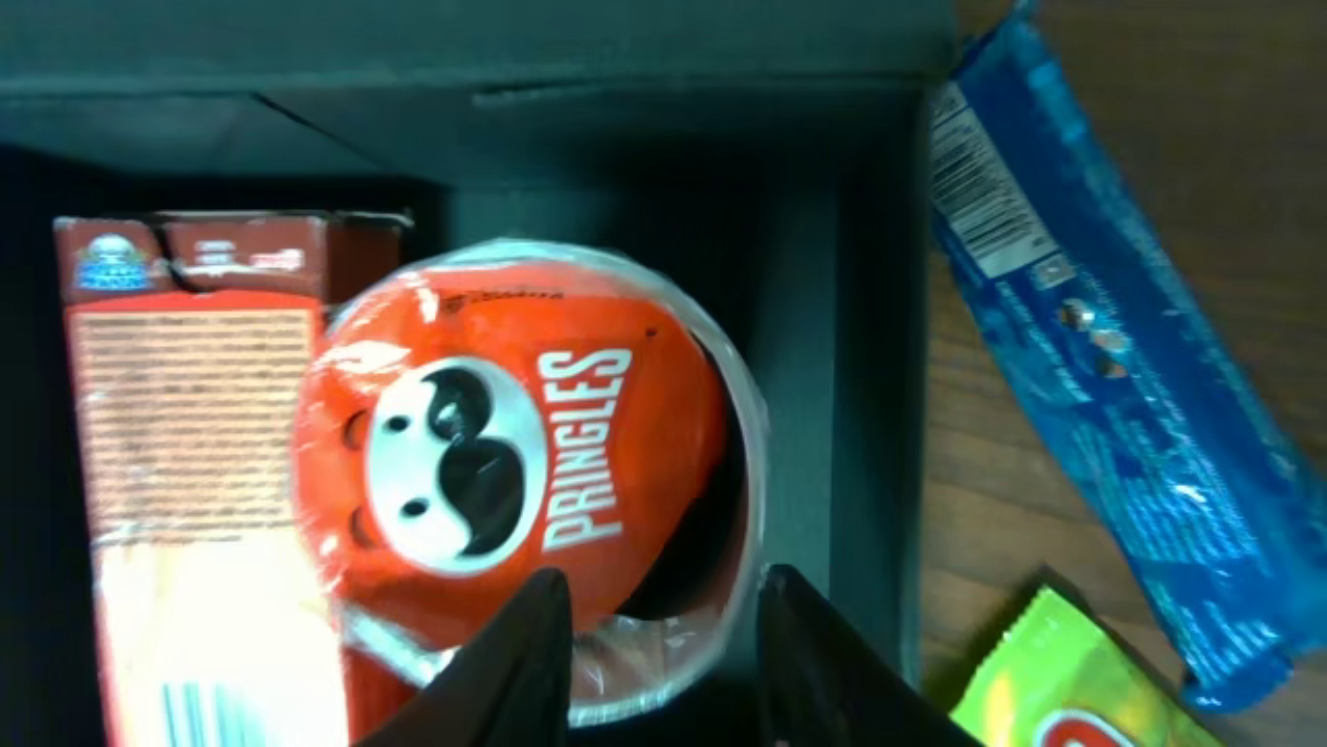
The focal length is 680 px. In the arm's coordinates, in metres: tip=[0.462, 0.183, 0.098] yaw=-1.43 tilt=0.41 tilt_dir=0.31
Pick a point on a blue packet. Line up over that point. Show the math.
Blue packet: pixel (1199, 486)
Spot straight below the gripper: (685, 480)
Error right in the picture ≈ 0.117 m
Error up in the picture ≈ 0.008 m
Picture right, in the arm's axes = (cos(yaw), sin(yaw)) = (cos(-1.43), sin(-1.43)) = (0.140, -0.990)
Picture up, in the arm's axes = (-sin(yaw), cos(yaw)) = (0.990, 0.140)
Move = error right × picture right + error up × picture up = 0.117 × (0.140, -0.990) + 0.008 × (0.990, 0.140) = (0.024, -0.115) m
New position = tip + move = (0.462, 0.183) + (0.024, -0.115) = (0.486, 0.068) m
Distance to move = √(0.024² + (-0.115)²) = 0.117 m
Lined up before the move (within 0.02 m)? 0.117 ≥ 0.02, so no
